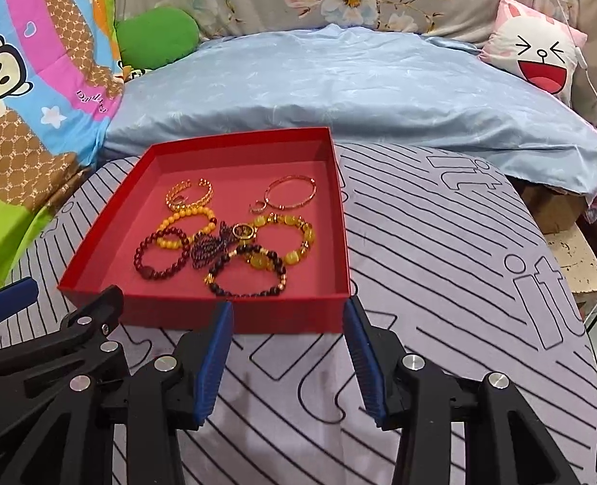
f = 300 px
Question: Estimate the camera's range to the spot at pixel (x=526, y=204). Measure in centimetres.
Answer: 49.1 cm

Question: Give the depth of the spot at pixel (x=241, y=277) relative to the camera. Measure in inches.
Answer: 9.9 in

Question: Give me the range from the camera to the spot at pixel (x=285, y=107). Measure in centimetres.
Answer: 44.5 cm

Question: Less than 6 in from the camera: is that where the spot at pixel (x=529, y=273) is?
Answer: no

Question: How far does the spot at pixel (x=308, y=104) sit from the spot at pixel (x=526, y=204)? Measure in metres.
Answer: 0.490 m

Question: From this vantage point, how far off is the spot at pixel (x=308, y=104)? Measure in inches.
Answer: 17.5 in

